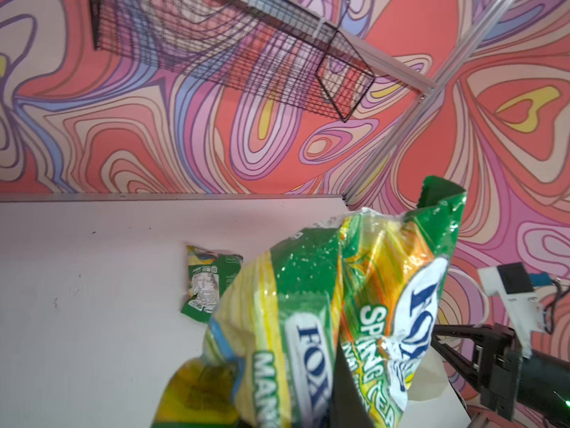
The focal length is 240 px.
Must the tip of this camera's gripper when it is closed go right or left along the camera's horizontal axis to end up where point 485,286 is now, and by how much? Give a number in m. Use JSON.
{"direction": "right", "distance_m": 0.237}

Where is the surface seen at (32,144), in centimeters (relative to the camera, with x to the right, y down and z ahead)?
(-46.0, -11.8, 46.3)

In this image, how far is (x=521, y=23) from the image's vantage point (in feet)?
1.715

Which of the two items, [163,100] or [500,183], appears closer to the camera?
[163,100]

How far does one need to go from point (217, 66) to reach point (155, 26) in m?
0.111

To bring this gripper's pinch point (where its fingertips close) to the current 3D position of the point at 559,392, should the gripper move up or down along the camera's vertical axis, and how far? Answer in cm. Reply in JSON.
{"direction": "down", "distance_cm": 11.6}

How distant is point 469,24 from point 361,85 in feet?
1.038

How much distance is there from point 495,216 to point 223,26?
2.408 ft

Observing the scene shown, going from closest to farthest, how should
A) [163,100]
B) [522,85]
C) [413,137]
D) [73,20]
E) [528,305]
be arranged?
[528,305], [73,20], [163,100], [522,85], [413,137]

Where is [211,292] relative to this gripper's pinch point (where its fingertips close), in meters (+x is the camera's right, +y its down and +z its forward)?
(-0.148, 0.093, 0.385)

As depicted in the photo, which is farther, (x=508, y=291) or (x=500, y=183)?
(x=500, y=183)

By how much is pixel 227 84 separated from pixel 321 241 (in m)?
0.520

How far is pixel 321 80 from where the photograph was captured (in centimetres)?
57.0

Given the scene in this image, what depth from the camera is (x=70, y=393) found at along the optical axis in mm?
366

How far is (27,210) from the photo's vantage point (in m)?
0.486

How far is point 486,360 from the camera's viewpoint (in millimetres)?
266

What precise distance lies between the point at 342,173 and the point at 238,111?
47.1 cm

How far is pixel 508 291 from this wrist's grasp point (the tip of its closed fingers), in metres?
0.304

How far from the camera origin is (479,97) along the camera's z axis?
1.966 ft

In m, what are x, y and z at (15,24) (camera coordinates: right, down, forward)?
(-0.371, -0.245, 0.349)

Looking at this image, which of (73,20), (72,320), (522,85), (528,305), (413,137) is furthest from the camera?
(413,137)

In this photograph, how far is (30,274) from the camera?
16.92 inches

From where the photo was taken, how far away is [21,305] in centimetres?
40.3

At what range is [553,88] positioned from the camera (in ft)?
1.582

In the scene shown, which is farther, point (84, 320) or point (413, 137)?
point (413, 137)

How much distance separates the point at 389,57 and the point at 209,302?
65.2 centimetres

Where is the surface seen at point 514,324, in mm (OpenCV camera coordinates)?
(257, 115, 254)
